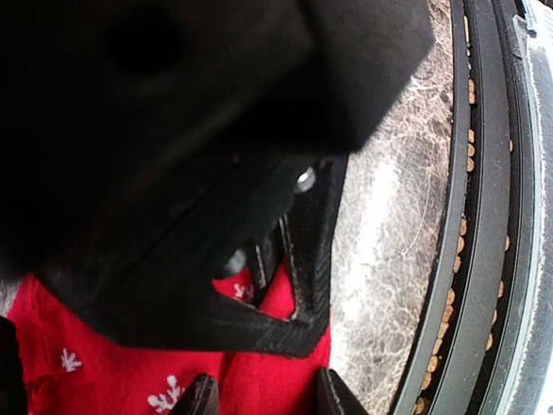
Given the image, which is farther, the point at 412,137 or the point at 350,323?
the point at 412,137

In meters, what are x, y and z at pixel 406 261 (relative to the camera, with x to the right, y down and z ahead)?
(0.053, 0.022, 0.125)

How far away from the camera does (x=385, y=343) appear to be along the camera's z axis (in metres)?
0.116

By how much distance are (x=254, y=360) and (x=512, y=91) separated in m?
0.207

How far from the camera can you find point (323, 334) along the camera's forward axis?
0.321ft

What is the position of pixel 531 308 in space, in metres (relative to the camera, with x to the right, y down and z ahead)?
(0.124, 0.048, 0.118)

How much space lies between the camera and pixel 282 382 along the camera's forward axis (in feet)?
0.296

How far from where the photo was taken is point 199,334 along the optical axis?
0.158 feet

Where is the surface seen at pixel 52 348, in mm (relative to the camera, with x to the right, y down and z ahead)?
(-85, 54, 95)

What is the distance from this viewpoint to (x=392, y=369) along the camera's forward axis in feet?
0.371

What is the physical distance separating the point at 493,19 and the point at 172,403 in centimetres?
30.0

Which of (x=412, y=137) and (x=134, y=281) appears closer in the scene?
(x=134, y=281)

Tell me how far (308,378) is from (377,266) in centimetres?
5.2

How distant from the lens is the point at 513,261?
0.132 meters

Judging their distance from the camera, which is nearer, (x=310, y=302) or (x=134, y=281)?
(x=134, y=281)

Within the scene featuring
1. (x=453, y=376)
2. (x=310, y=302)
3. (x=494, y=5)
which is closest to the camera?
(x=310, y=302)

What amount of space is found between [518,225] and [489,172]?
0.032 m

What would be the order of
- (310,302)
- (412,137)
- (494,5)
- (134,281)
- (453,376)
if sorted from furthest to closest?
1. (494,5)
2. (412,137)
3. (453,376)
4. (310,302)
5. (134,281)

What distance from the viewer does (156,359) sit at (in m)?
0.101

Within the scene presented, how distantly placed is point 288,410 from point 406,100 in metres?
0.143

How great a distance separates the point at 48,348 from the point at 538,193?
0.790 ft

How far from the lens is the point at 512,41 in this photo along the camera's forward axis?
0.171 metres

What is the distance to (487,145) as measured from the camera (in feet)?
0.472
